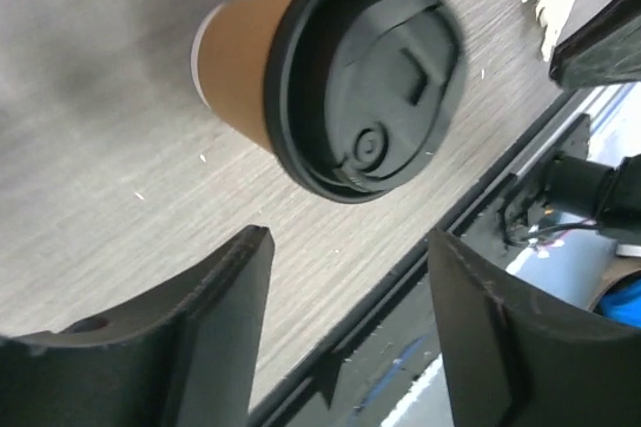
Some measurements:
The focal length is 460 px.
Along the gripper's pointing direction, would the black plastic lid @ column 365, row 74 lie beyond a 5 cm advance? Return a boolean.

false

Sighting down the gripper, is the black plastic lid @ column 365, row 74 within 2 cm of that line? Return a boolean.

false

